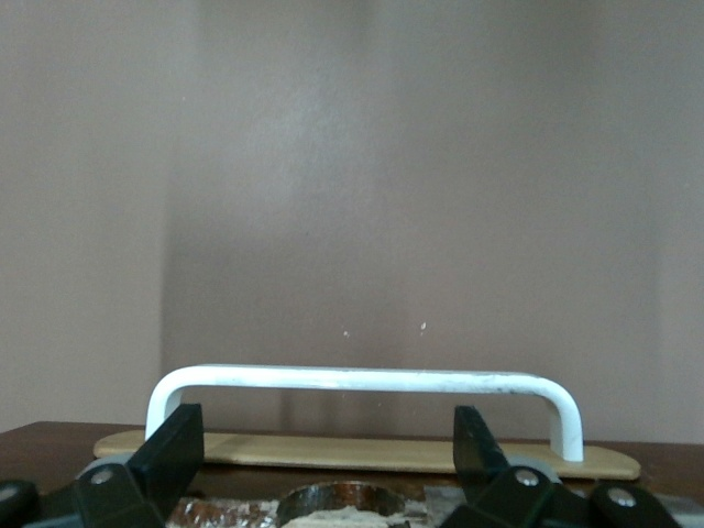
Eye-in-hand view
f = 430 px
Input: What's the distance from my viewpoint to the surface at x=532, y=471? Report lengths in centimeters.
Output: Close to 10.8 centimeters.
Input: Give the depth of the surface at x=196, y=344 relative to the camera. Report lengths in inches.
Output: The depth is 12.3 inches.
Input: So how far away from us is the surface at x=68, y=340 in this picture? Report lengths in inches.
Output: 12.5 inches, roughly.
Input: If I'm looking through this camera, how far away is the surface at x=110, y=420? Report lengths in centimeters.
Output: 31.4 centimeters.
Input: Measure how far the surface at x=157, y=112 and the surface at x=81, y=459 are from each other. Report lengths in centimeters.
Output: I'd say 23.8 centimeters.
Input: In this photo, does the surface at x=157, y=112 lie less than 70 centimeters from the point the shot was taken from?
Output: Yes.
